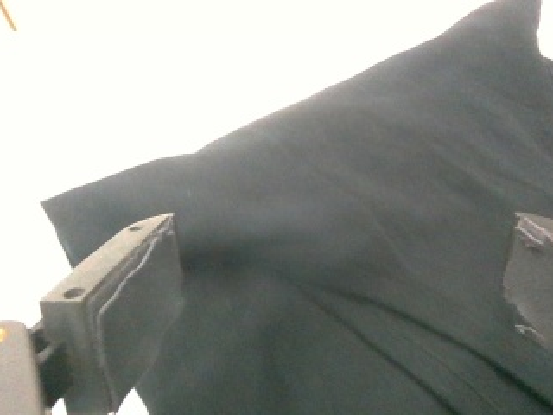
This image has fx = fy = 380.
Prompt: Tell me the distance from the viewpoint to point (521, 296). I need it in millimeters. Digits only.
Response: 85

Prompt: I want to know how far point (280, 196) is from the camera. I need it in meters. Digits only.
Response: 0.188

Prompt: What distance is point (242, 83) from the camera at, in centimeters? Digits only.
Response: 26.3

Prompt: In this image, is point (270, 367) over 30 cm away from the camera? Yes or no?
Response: No.

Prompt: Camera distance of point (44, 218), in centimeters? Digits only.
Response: 18.7

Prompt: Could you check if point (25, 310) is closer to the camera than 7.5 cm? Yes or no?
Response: No.

